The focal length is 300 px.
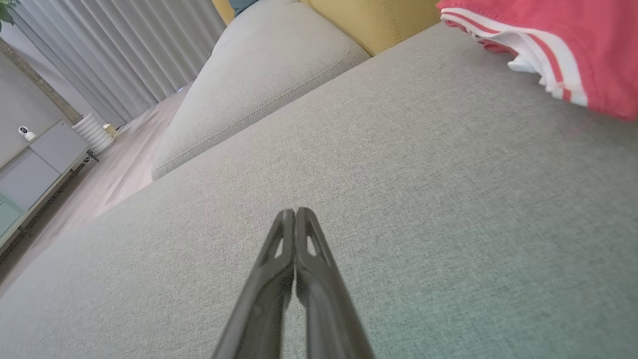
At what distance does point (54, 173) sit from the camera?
2.324 metres

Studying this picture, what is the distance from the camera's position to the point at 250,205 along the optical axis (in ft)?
0.860

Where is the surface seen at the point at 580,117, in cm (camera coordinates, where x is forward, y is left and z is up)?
(18.7, -15.2, 3.6)

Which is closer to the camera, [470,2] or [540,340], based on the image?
[540,340]

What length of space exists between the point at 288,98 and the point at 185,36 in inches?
135.21

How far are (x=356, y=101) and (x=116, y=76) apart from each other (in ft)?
13.404

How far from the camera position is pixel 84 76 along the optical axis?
332.7cm

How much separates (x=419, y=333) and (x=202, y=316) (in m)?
0.140

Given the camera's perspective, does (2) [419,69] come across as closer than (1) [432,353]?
No

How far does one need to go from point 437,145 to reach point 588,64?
0.086 m

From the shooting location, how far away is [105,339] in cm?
22.6

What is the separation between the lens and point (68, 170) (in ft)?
8.102

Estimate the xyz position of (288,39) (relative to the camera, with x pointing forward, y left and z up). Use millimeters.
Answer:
(820, 82, 371)

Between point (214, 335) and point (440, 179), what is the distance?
0.571ft

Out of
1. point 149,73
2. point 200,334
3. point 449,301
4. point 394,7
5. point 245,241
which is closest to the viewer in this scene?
point 449,301

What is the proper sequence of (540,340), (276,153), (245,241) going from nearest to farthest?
(540,340)
(245,241)
(276,153)

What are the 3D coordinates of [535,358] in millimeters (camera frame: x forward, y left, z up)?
(121, -86, -71)

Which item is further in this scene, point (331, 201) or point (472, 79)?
point (472, 79)

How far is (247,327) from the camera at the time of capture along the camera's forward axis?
6.1cm

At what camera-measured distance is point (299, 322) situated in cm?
16.0

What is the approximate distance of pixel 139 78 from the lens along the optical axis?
11.417 ft

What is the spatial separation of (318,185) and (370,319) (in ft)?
0.366

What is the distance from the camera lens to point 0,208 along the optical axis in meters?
1.814
